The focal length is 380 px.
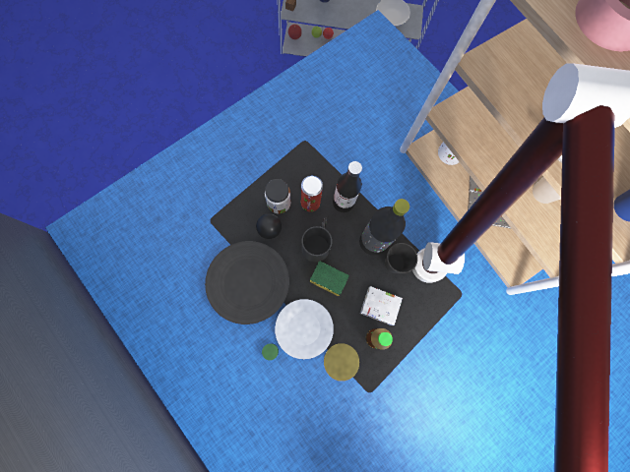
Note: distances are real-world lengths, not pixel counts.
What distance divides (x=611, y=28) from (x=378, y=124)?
0.653 metres

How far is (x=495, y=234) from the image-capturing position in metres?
1.048

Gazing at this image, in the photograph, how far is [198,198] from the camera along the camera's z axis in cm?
105.7

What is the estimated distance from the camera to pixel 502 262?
1030 mm

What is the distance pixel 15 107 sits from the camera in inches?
82.02

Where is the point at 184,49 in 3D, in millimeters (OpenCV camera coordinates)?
(-752, -1076, 2217)

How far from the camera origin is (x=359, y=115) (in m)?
1.141

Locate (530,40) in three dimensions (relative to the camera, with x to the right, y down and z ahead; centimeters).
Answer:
(43.0, -39.0, 76.8)

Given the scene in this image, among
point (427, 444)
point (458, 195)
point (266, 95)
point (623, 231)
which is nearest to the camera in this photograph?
point (623, 231)

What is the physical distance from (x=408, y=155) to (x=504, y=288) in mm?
451

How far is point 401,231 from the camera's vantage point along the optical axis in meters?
0.851

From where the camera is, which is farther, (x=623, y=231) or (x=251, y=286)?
(x=251, y=286)

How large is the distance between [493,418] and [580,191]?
0.716 meters

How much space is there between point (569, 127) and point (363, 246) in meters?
0.591

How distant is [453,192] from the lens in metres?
1.074

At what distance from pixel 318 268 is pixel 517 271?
0.532 m

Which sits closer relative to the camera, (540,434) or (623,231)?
(623,231)

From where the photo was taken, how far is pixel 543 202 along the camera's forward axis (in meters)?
0.872

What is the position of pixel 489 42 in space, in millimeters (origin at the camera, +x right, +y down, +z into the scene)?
(347, -384, 763)

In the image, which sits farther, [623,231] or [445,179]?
[445,179]

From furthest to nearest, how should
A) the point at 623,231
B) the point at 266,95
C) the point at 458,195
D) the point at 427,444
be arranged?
the point at 266,95
the point at 458,195
the point at 427,444
the point at 623,231

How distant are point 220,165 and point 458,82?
5.718 feet

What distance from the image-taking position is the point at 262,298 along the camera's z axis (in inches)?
39.05
